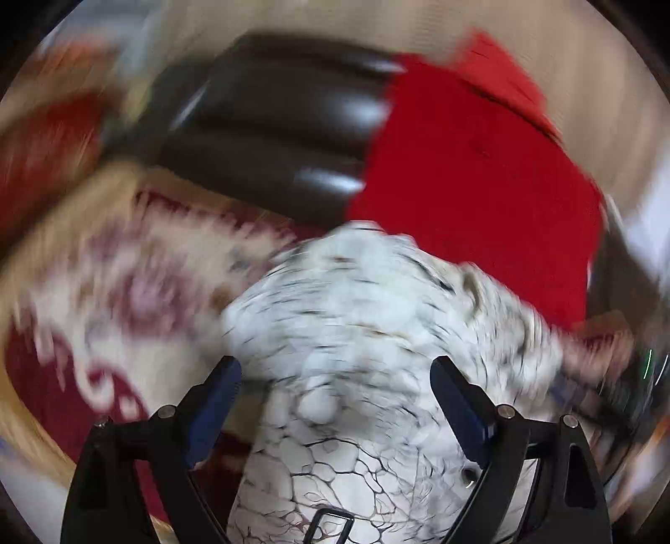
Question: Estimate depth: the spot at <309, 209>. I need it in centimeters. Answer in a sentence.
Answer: The spot at <309, 209> has a depth from the camera of 47.6 cm.

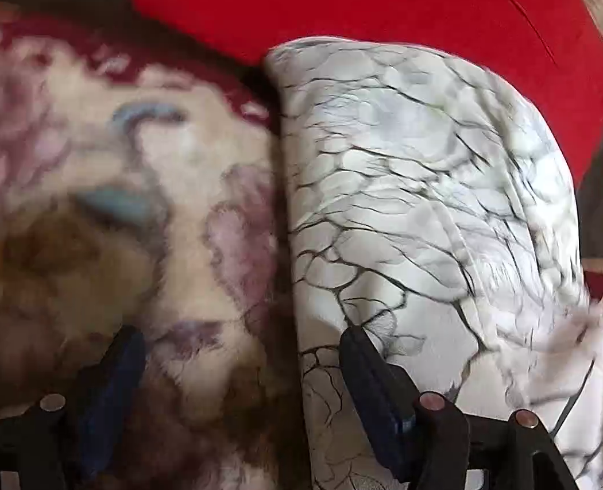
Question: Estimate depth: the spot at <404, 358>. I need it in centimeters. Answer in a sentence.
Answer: The spot at <404, 358> has a depth from the camera of 11.1 cm.

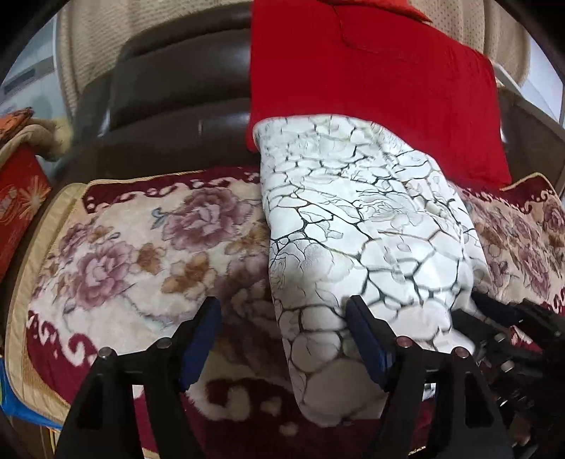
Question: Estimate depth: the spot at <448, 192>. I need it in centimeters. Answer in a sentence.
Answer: The spot at <448, 192> has a depth from the camera of 19.5 cm.

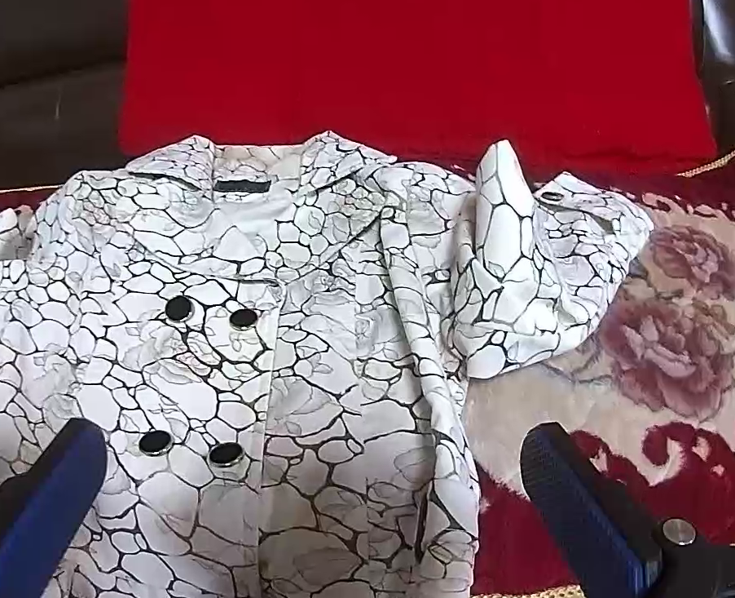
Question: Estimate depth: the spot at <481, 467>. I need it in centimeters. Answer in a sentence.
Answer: The spot at <481, 467> has a depth from the camera of 30.7 cm.

